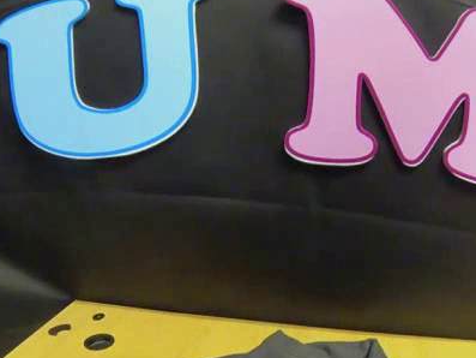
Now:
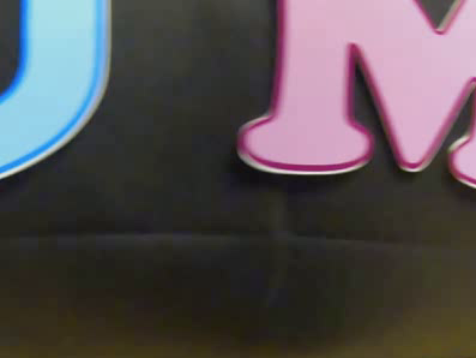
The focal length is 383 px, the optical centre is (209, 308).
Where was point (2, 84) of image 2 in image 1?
[132, 94]
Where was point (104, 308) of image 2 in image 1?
[189, 252]
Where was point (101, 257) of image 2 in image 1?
[190, 214]
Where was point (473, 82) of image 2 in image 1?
[462, 97]
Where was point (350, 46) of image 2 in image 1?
[360, 75]
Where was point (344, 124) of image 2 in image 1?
[357, 131]
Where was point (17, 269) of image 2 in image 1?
[130, 219]
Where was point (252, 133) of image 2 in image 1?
[292, 136]
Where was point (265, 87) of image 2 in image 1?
[301, 104]
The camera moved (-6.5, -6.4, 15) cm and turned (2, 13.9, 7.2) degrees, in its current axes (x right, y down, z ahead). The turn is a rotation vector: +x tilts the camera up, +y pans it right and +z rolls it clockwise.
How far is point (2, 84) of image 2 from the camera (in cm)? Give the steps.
Match in image 1: (132, 94)
Lens distortion: too large to triangulate
Estimated depth ≈ 24.1 cm
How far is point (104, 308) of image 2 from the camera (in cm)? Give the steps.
Match in image 1: (189, 252)
Lens distortion: too large to triangulate
Estimated depth ≈ 41.2 cm
